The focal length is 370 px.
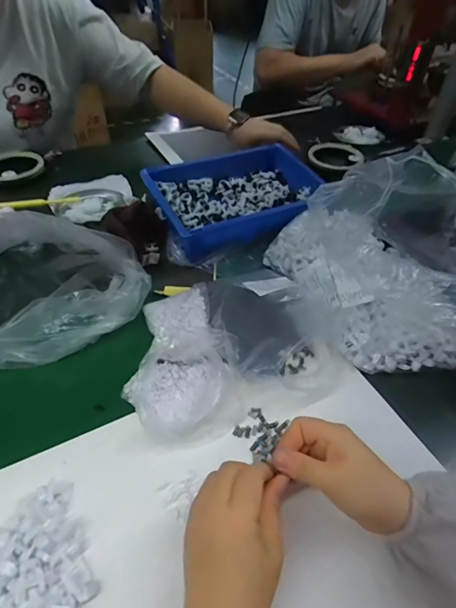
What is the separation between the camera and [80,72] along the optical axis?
81.7cm

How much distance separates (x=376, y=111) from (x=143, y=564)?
114.0 centimetres

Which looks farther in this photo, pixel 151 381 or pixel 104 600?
pixel 151 381

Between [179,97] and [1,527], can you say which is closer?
[1,527]

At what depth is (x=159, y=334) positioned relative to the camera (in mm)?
483

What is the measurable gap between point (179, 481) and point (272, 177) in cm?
59.8

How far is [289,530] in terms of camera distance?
1.156 feet

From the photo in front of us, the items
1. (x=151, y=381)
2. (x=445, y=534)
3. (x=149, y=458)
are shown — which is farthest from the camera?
(x=151, y=381)

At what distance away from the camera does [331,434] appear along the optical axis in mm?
326

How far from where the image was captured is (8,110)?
2.569 feet

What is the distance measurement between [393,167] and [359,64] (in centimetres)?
98.9

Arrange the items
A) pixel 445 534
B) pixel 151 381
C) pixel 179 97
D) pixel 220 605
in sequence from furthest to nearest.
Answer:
pixel 179 97, pixel 151 381, pixel 445 534, pixel 220 605

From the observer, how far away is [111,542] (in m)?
0.344

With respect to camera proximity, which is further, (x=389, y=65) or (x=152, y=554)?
(x=389, y=65)

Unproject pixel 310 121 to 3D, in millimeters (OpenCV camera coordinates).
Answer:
(238, -528, 1083)

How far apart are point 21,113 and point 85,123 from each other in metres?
1.572

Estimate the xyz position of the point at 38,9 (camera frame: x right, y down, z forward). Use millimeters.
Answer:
(-378, -586, 745)

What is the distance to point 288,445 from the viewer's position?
12.53 inches

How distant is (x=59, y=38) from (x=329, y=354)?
83.6 centimetres

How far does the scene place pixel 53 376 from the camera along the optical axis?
0.493 metres

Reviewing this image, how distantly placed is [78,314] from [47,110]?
580mm

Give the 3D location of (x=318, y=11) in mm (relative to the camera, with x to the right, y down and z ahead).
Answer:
(293, -945, 1210)

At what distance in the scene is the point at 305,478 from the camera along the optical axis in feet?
1.013
